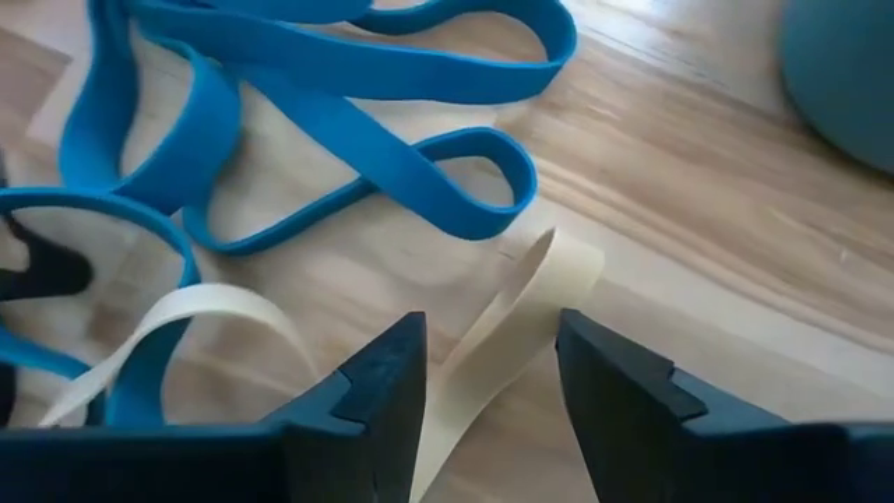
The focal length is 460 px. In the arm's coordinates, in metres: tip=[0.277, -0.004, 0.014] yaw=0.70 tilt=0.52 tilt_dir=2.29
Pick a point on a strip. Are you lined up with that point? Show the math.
Strip: pixel (556, 273)
Going straight down, the gripper lands at: (494, 328)
Error right in the image ≈ 0.014 m
Error up in the image ≈ 0.014 m
Image right, in the arm's axes = (cos(yaw), sin(yaw)) = (cos(0.70), sin(0.70)) = (0.765, 0.644)
Image up, in the arm's axes = (-sin(yaw), cos(yaw)) = (-0.644, 0.765)
Move = error right × image right + error up × image up = 0.014 × (0.765, 0.644) + 0.014 × (-0.644, 0.765) = (0.002, 0.020) m
Goal = tip + move = (0.277, -0.004) + (0.002, 0.020) = (0.279, 0.016) m
Length of the move = √(0.002² + 0.020²) = 0.02010 m
Lined up (within 0.02 m)? 0.02010 ≥ 0.02, so no
